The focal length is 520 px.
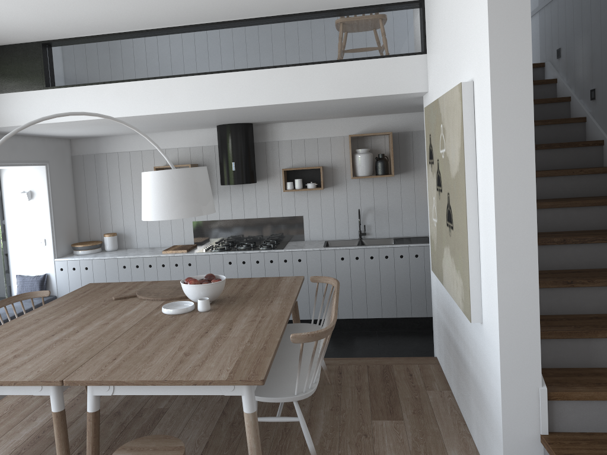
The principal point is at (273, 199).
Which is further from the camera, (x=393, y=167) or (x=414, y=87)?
(x=393, y=167)

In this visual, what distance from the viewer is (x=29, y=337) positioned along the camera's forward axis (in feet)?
10.1

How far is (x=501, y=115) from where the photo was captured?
7.53 feet

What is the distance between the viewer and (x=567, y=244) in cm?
309

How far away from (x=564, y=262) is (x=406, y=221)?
9.48 feet

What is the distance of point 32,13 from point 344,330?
4.12 meters

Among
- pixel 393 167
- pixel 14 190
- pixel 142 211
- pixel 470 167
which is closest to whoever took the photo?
pixel 470 167

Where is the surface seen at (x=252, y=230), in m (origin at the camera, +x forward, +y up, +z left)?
(6.25, -0.37, 0.24)

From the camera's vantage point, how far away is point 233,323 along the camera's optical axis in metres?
3.10

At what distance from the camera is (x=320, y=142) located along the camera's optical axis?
19.9 ft

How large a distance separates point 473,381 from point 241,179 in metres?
3.46

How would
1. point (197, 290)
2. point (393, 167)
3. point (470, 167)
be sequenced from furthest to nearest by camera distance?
point (393, 167) → point (197, 290) → point (470, 167)

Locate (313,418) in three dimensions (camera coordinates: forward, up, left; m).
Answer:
(3.42, -1.43, -0.27)

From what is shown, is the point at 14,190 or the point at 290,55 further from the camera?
the point at 14,190

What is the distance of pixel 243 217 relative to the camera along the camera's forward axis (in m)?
6.25

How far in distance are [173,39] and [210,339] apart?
2638 millimetres

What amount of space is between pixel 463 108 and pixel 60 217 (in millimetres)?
5038

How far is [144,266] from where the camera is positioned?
19.3 ft

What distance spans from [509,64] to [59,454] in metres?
2.72

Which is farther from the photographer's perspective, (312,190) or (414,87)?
(312,190)

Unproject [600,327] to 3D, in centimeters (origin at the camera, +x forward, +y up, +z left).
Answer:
(261, -64, -163)

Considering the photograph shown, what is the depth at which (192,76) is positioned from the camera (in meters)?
4.28

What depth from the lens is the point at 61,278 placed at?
603 centimetres
